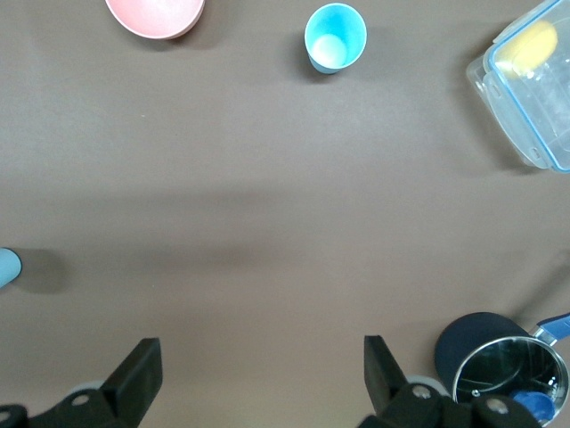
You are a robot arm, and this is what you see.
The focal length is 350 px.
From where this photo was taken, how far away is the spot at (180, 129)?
53 cm.

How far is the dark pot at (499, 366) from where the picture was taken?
56 cm.

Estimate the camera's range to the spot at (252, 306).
59 cm.

